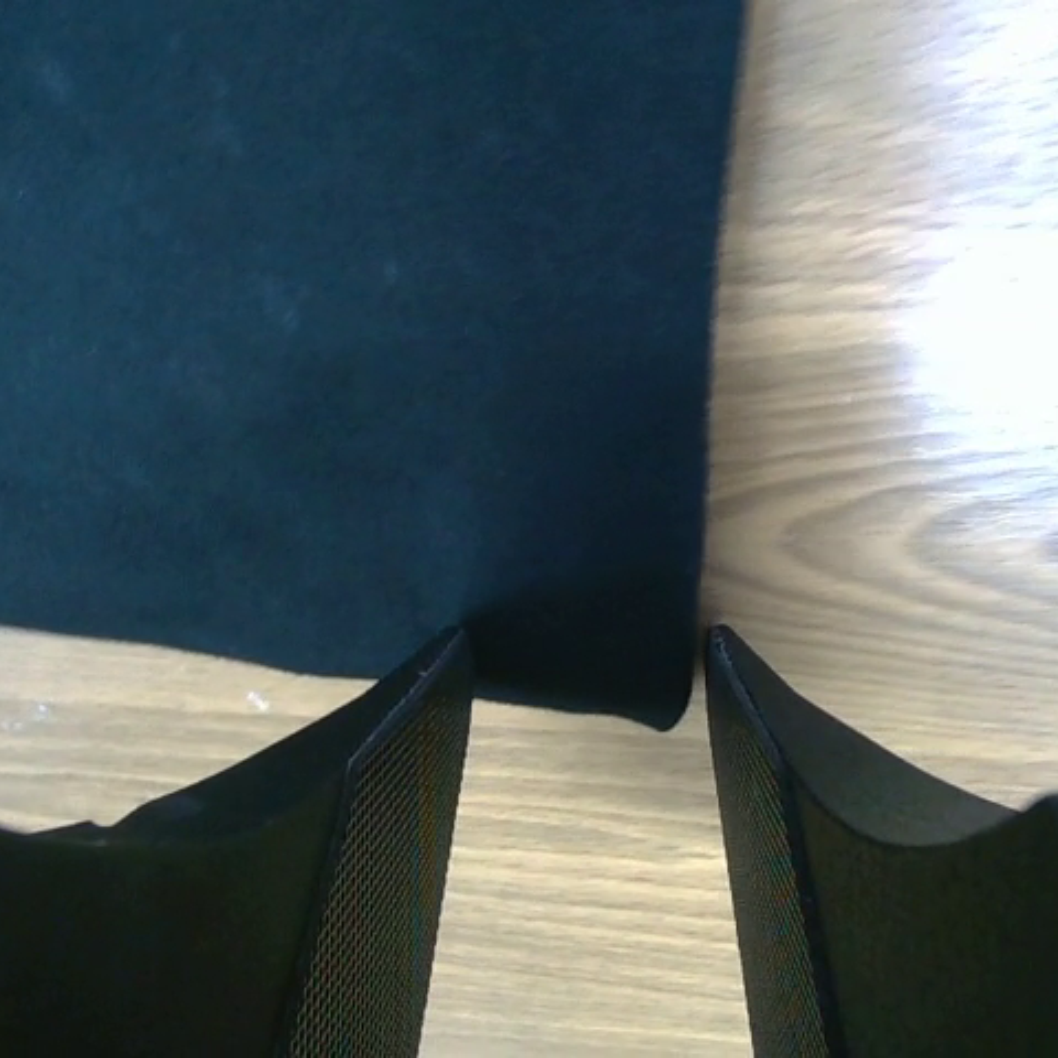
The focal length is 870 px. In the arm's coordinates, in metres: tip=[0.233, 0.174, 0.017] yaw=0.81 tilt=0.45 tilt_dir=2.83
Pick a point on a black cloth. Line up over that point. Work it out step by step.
Black cloth: pixel (311, 298)
Going straight down, the gripper lands at: (588, 635)
Offset right in the picture: about -0.040 m
Offset up in the picture: about 0.058 m
Picture right, in the arm's axes = (cos(yaw), sin(yaw)) = (cos(0.81), sin(0.81)) = (0.689, 0.724)
Picture up, in the arm's axes = (-sin(yaw), cos(yaw)) = (-0.724, 0.689)
Move = offset right * picture right + offset up * picture up = -0.040 * (0.689, 0.724) + 0.058 * (-0.724, 0.689) = (-0.070, 0.011) m
New position = tip + move = (0.233, 0.174) + (-0.070, 0.011) = (0.163, 0.185) m
Distance to move = sqrt((-0.070)^2 + 0.011^2) = 0.071 m
Already lined up (within 0.02 m)? 0.071 >= 0.02, so no
